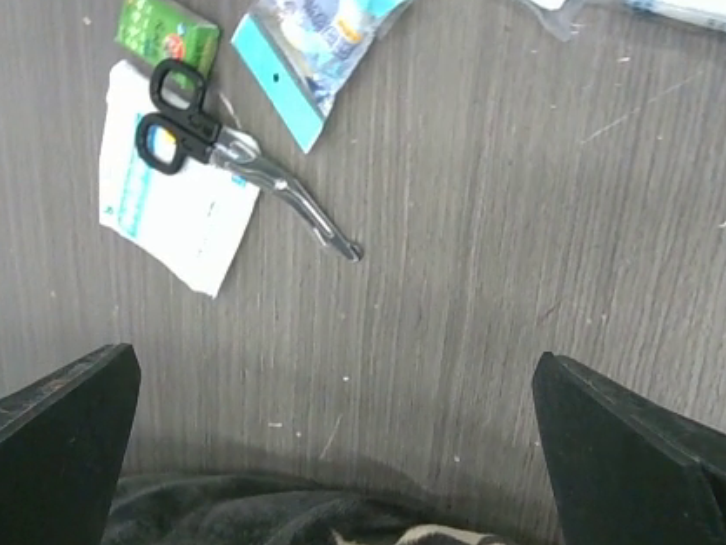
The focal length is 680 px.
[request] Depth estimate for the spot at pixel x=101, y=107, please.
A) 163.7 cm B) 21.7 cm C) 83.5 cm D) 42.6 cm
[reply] D) 42.6 cm
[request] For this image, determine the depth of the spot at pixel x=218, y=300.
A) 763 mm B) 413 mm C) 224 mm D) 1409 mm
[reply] B) 413 mm
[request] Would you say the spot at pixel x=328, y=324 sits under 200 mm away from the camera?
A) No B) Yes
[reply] A) No
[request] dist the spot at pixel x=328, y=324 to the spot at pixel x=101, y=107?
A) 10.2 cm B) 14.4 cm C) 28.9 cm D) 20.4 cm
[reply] D) 20.4 cm
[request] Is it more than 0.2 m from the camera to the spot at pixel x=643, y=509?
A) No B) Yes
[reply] A) No
